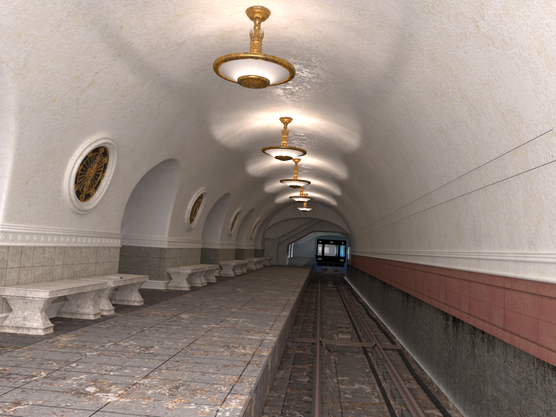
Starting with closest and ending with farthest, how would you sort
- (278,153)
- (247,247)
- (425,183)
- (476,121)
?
(476,121) → (425,183) → (278,153) → (247,247)

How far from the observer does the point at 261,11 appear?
19.1 feet

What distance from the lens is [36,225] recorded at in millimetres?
6164

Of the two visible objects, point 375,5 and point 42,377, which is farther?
point 375,5

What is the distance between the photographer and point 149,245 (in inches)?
451

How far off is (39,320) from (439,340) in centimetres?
608

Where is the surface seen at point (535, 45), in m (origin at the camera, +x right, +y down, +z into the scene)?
(1.90, -1.21, 3.56)

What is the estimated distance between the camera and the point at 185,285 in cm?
1142

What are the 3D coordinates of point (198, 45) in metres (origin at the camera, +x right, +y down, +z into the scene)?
(-1.10, -2.24, 6.64)

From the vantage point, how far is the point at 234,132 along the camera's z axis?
11051mm

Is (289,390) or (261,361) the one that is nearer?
(261,361)

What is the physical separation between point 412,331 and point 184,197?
621 centimetres

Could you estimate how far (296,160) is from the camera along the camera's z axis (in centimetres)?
1543

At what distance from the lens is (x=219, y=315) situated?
7719mm

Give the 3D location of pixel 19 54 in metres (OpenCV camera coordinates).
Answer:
(-2.56, -1.53, 4.78)

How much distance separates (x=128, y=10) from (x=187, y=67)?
186 cm

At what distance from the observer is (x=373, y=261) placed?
690 inches

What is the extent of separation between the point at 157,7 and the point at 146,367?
389 cm

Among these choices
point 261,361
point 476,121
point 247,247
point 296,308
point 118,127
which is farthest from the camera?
point 247,247

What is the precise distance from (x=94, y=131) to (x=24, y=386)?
4066mm

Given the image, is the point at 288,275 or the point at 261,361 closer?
the point at 261,361

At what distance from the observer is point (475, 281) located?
6.05 metres

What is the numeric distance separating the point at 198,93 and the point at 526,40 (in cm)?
562
